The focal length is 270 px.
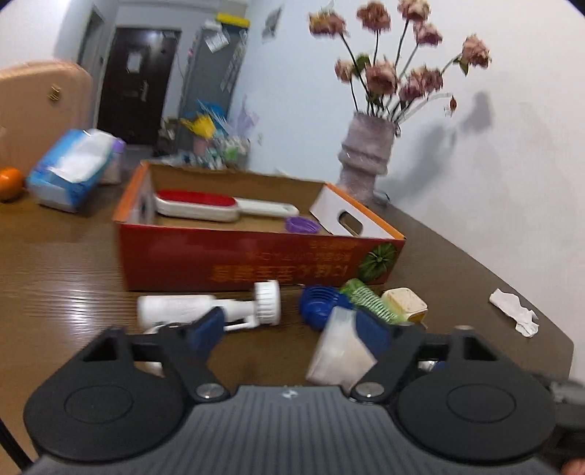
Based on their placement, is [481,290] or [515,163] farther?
[515,163]

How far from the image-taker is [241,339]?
0.716 ft

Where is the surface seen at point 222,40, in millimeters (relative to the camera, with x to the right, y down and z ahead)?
(-745, -2205, 2283)

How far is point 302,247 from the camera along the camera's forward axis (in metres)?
0.27

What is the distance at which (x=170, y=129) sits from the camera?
3434mm

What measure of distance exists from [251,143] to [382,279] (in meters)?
1.95

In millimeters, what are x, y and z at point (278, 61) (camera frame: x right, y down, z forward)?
(-92, -1322, 1665)

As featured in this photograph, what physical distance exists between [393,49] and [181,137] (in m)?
2.57

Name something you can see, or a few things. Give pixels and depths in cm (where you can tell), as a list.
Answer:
- white bottle (174, 311): 19.0 cm
- red box (256, 256): 25.6 cm
- frosted container (339, 354)

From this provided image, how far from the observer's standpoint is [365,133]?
0.62 m

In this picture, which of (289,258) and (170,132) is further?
(170,132)

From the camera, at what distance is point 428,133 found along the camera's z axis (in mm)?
700

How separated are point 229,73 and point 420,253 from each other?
2.92m

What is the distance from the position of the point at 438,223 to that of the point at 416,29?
517mm

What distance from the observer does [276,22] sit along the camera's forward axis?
1.72 metres

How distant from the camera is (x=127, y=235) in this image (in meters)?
0.20

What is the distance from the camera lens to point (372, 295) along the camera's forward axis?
10.69 inches

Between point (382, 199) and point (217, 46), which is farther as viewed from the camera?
point (217, 46)
